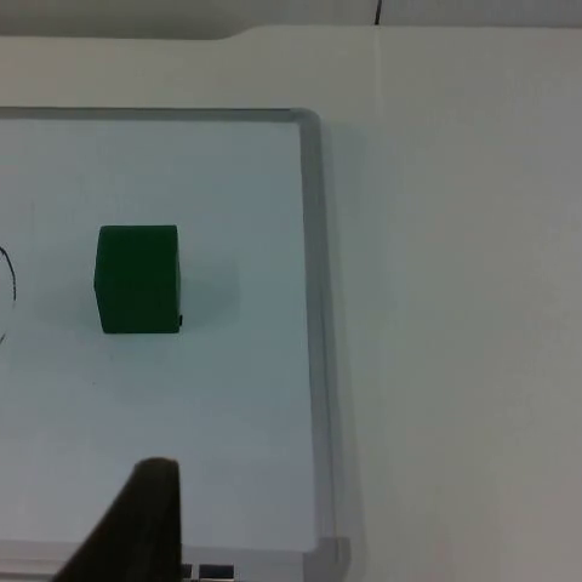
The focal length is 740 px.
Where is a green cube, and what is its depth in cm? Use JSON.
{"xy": [137, 278], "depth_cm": 43.0}
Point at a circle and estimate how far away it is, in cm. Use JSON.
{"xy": [9, 285], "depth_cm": 50.0}
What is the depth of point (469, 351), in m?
0.46
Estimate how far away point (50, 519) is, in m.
0.40
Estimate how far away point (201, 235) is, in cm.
52.2
